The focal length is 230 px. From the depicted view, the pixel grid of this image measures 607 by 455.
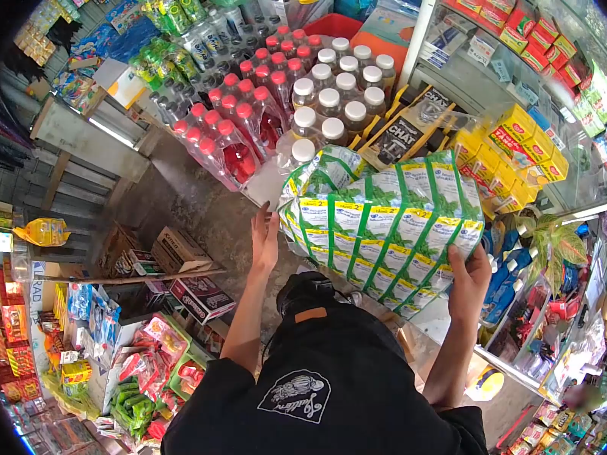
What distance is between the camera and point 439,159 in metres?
0.296

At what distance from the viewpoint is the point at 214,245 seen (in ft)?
5.393

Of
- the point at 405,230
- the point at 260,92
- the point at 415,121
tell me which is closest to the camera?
the point at 405,230

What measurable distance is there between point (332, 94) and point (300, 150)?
0.449 ft

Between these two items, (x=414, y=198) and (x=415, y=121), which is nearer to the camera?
(x=414, y=198)

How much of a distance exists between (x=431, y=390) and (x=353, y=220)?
1.220 ft

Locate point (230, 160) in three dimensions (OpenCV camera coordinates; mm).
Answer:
(-166, -152, 496)

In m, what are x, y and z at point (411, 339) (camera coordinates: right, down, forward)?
(0.666, 0.700, 1.215)

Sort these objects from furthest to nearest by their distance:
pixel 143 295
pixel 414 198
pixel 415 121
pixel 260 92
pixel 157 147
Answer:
1. pixel 157 147
2. pixel 143 295
3. pixel 260 92
4. pixel 415 121
5. pixel 414 198

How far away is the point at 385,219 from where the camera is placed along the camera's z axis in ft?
1.015

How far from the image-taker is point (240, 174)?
1.854ft

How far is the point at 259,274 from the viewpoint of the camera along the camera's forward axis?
1.535 ft

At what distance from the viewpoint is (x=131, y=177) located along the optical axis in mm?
1746

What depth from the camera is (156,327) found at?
933mm

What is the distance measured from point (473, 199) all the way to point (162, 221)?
2002 millimetres

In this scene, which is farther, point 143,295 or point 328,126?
point 143,295

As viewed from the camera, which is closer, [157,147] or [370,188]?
[370,188]

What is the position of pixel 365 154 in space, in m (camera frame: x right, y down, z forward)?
(0.105, -0.126, 0.378)

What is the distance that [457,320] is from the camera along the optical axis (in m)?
0.284

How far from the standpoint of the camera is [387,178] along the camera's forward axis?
0.974ft

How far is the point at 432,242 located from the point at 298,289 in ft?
1.556

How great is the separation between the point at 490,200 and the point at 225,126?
0.583m

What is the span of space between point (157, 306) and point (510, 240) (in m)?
1.590
